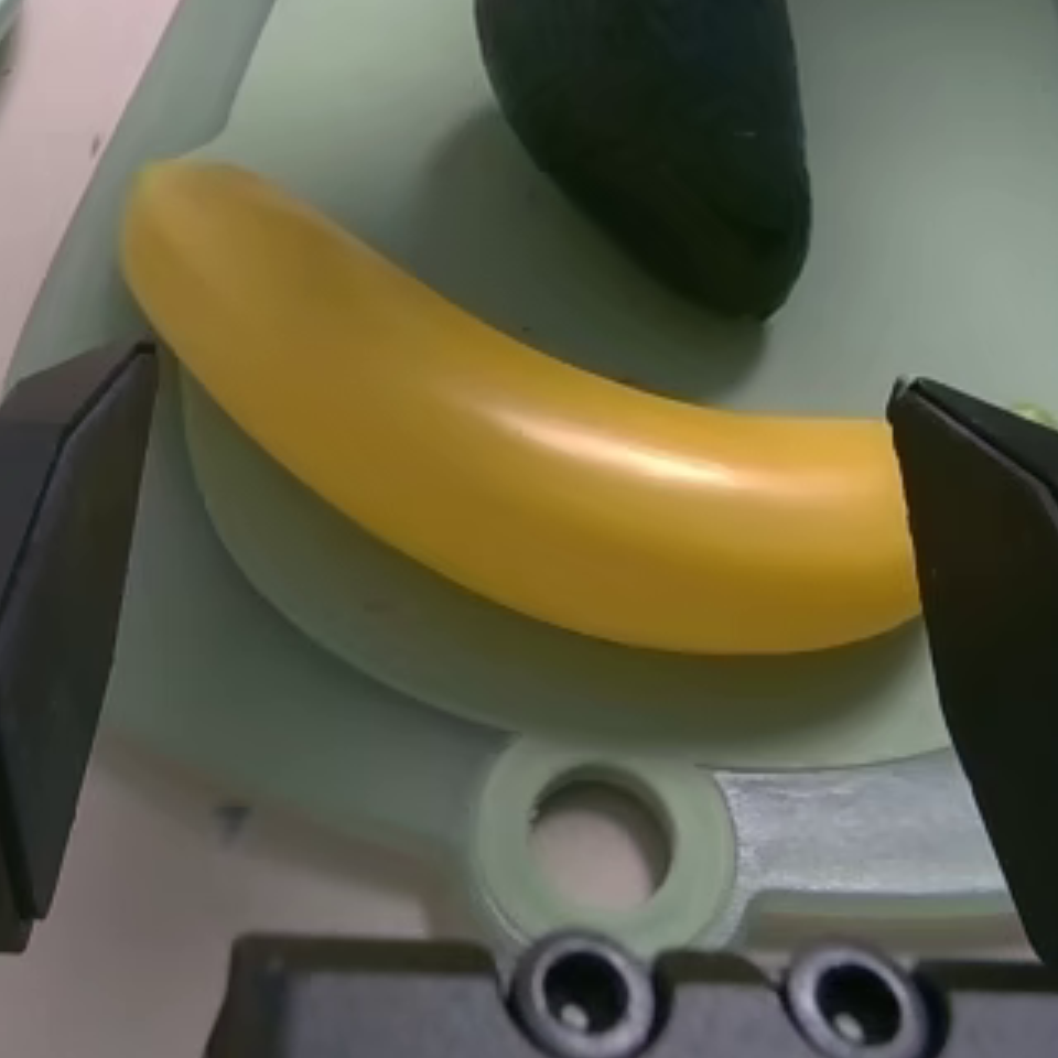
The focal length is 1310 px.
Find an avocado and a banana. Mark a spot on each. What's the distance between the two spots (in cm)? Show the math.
Avocado: pixel (633, 31), depth ≈ 22.1 cm
Banana: pixel (619, 514), depth ≈ 18.0 cm
Gap across the image ≈ 7.7 cm
Depth gap = 22.1 - 18.0 = 4.1 cm
Straight-line distance = √(gap across the image² + depth gap²) = √(7.7² + 4.1²) = 8.7 cm
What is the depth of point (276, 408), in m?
0.201
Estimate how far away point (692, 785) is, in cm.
18.1
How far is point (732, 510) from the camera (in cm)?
18.0
